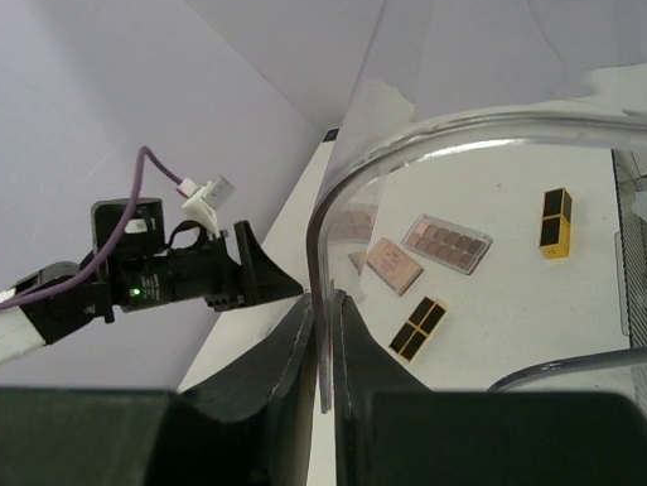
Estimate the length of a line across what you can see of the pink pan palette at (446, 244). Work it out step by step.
Actual size ≈ 5.4 cm
Edges: (439, 262), (455, 225)
Apparent size = √((455 − 439)² + (262 − 225)²) = 40 px
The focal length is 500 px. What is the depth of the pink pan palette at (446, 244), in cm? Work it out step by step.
Distance from the camera = focal length × actual size / apparent size = 500 × 5.4 / 40 = 67.5 cm
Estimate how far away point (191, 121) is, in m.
0.918
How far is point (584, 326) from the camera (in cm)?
45.2
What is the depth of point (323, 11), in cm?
76.0
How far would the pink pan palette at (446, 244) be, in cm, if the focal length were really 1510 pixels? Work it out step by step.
Distance from the camera = focal length × actual size / apparent size = 1510 × 5.4 / 40 = 203.9 cm
